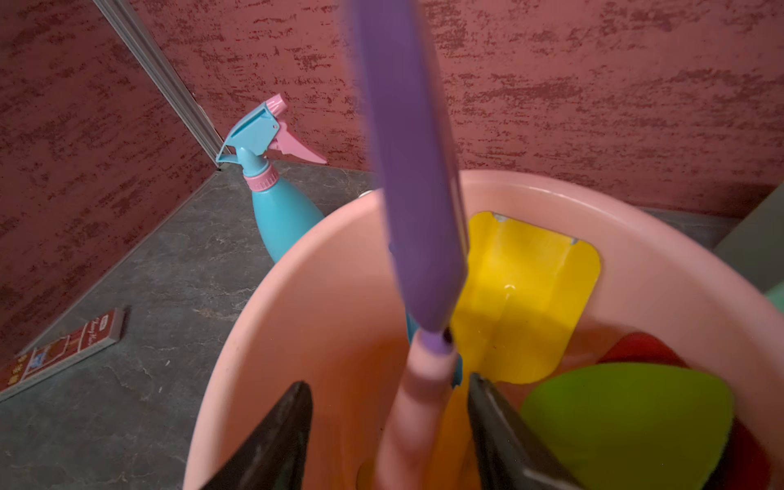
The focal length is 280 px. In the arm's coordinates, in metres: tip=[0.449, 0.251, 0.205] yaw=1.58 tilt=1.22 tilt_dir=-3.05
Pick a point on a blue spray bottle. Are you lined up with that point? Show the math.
Blue spray bottle: pixel (287, 213)
Where the gripper would land if it went straight down: (436, 464)
Error right in the image: about -0.127 m
Error up in the image: about 0.192 m
Image right, in the arm's axes = (cos(yaw), sin(yaw)) = (cos(1.58), sin(1.58)) = (-0.009, 1.000)
Image up, in the arm's axes = (-sin(yaw), cos(yaw)) = (-1.000, -0.009)
Move = error right * image right + error up * image up = -0.127 * (-0.009, 1.000) + 0.192 * (-1.000, -0.009) = (-0.191, -0.129) m
New position = tip + move = (0.449, 0.251) + (-0.191, -0.129) = (0.258, 0.122) m
Distance to move = sqrt((-0.191)^2 + (-0.129)^2) = 0.230 m
Lined up (within 0.02 m)? 0.230 >= 0.02, so no
